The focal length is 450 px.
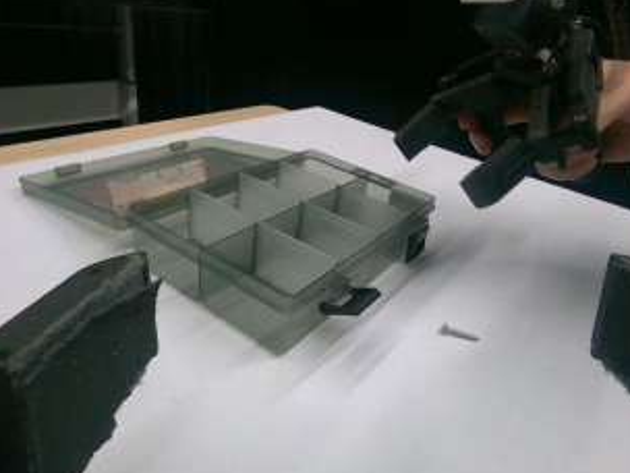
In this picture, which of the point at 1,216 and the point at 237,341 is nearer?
the point at 237,341

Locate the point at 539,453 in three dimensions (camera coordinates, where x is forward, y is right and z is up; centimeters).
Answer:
(21.6, 11.1, -10.7)

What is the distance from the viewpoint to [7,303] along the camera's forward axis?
0.25 meters

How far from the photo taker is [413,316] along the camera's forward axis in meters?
0.29

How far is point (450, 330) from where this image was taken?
28.5 cm

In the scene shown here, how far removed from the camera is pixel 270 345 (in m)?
0.25

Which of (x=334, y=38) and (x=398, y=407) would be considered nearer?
(x=398, y=407)

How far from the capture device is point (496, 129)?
31.3 centimetres

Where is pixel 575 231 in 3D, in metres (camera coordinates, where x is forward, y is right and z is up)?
(0.448, 0.267, 0.005)

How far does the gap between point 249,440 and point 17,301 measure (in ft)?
0.51

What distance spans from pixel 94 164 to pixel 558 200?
1.631 ft

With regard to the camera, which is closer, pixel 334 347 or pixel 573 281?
pixel 334 347

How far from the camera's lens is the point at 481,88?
30.4 cm

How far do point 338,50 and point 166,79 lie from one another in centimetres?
59.0

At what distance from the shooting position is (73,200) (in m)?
0.33

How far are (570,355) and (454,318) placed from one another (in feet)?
0.25

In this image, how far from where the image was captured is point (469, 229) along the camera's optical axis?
1.368ft

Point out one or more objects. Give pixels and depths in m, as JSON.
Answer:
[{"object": "screw", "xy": [459, 332], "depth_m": 0.284}]
